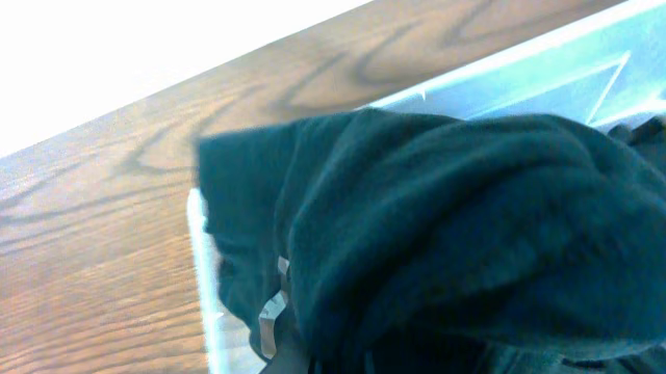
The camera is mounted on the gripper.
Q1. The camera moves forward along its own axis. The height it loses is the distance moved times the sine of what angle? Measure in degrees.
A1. Roughly 66 deg

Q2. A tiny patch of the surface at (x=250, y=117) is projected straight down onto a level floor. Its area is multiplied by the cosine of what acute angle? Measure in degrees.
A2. Roughly 0 deg

